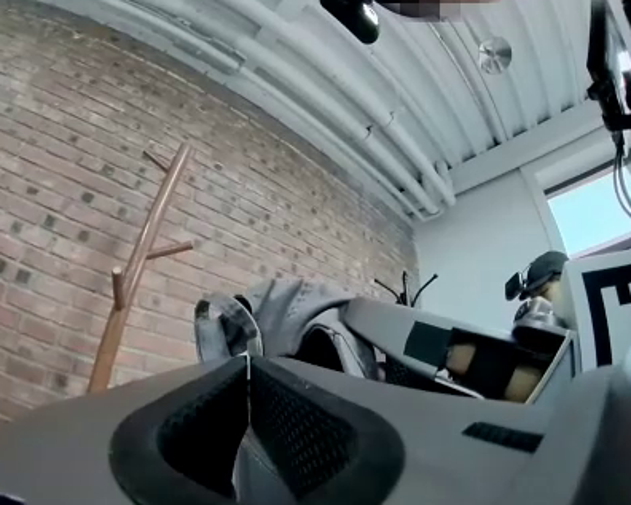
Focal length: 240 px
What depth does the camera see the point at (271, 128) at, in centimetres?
126.1 cm.
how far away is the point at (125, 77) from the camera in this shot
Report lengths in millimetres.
649 mm.
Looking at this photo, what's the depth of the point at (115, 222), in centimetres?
54.8 cm.
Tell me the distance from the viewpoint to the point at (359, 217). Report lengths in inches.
65.6 in.
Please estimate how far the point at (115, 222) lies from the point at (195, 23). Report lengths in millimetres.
987 mm.
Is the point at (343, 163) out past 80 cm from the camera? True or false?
True.
